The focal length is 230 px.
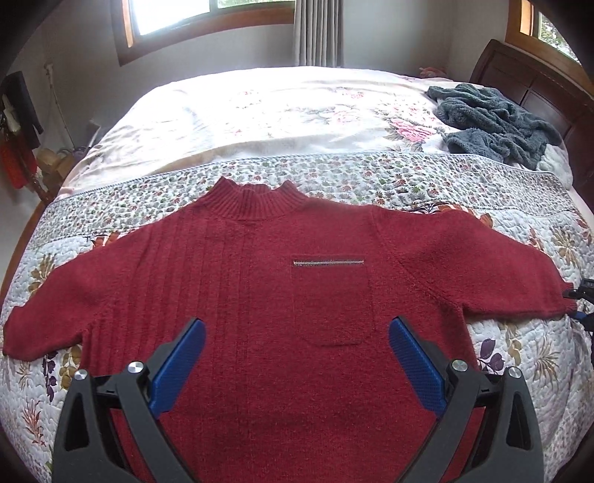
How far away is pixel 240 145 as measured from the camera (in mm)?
432

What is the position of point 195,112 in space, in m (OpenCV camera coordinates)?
(-0.335, -0.461, 0.591)

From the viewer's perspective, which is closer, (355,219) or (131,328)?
(131,328)

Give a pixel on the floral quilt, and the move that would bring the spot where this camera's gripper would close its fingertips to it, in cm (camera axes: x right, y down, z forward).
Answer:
(334, 178), offset (6.6, -16.4, 25.1)

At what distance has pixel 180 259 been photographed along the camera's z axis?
267 millimetres

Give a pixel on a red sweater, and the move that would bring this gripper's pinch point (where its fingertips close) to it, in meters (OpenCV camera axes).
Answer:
(282, 297), offset (-0.015, 0.013, 0.109)

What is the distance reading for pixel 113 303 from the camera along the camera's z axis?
8.77 inches

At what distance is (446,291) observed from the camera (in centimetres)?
22.6

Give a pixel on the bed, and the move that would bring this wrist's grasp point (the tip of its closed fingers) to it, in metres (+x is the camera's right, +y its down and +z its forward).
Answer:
[260,112], offset (-0.107, -0.447, 0.439)

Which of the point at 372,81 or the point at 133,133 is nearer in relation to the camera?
the point at 133,133

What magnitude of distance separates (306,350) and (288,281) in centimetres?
8.0

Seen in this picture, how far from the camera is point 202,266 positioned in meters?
0.26

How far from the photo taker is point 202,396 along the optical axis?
173mm

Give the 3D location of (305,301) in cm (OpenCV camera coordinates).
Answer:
(0.9, 5.1, 23.8)

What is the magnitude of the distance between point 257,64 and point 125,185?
4.682 ft

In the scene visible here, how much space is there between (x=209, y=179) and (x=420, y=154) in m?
0.43

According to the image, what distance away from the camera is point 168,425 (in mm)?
149

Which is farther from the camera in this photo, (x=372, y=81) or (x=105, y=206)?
(x=372, y=81)

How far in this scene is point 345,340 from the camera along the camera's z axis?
21.3cm

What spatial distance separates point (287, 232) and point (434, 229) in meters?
0.21
